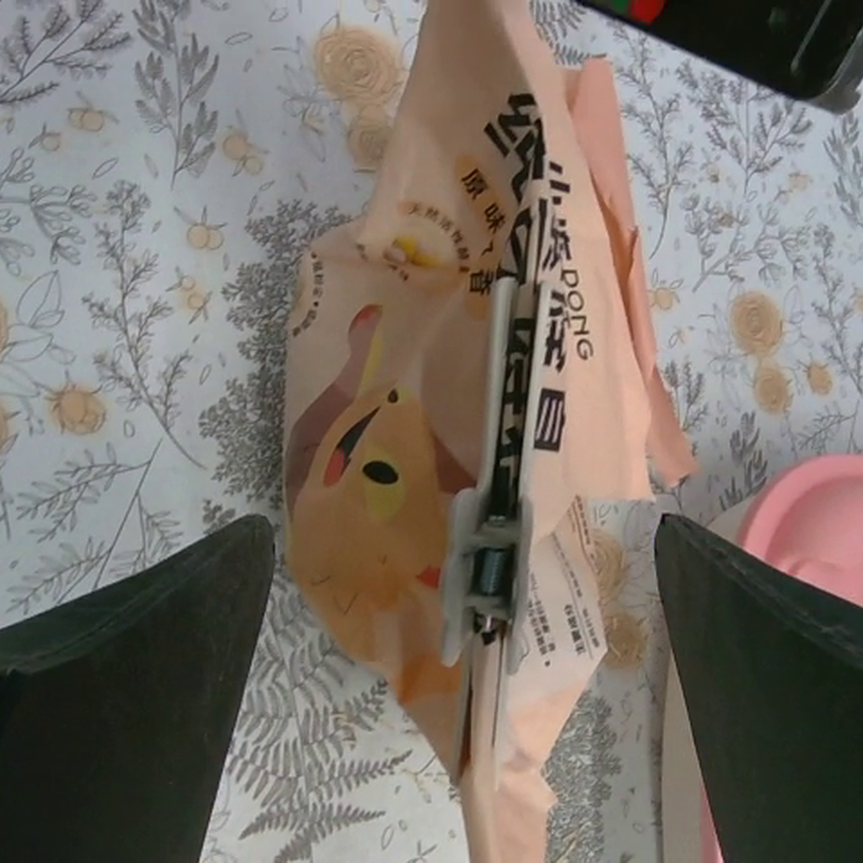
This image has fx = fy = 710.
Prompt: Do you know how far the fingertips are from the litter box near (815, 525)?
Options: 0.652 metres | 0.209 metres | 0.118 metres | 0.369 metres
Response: 0.209 metres

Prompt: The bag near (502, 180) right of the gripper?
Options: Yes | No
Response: Yes

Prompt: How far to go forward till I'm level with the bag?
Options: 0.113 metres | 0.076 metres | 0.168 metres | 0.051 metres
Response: 0.113 metres

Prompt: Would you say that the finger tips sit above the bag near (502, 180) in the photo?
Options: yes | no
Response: no

